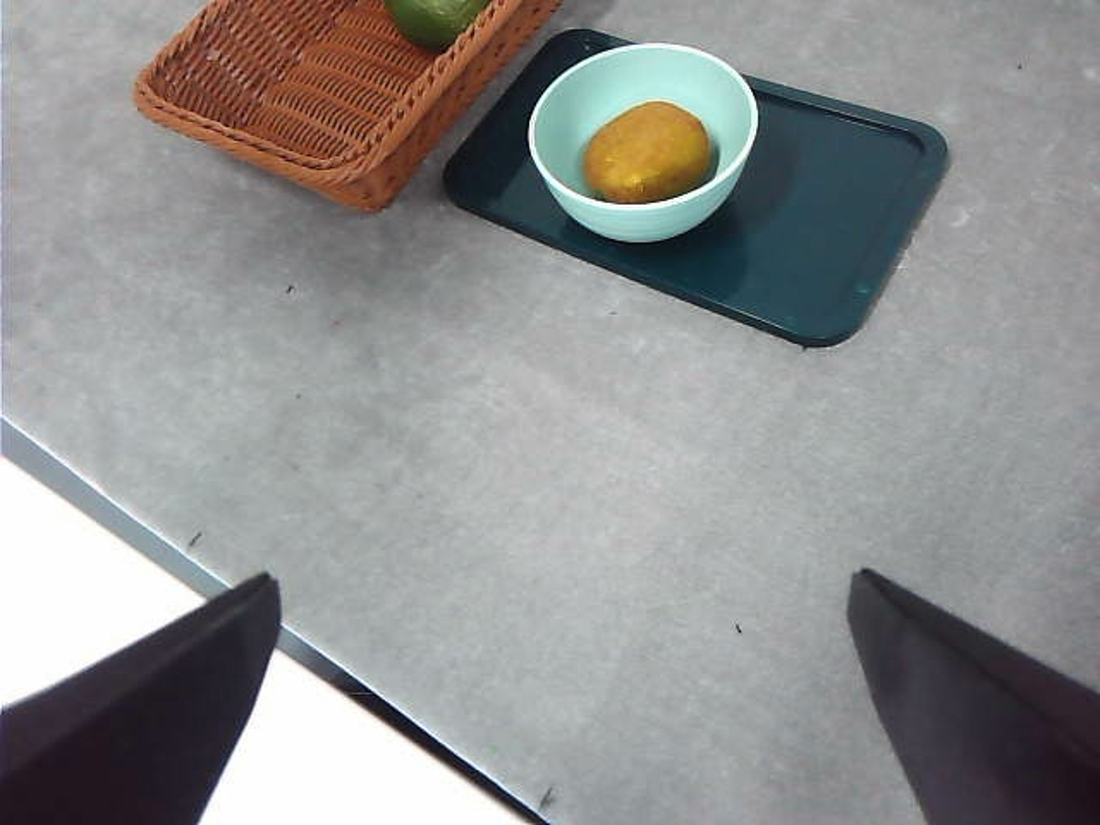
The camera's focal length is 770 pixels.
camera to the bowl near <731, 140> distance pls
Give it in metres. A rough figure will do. Looks like 0.42 metres.
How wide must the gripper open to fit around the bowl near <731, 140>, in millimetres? That'd be about 119 millimetres.
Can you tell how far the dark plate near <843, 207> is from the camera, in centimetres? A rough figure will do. I'd estimate 44 centimetres.
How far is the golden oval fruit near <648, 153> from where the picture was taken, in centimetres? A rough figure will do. Close to 42 centimetres.
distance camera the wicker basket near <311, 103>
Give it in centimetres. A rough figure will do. Maybe 53 centimetres.
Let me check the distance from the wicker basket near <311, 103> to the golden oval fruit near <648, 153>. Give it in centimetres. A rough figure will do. roughly 25 centimetres
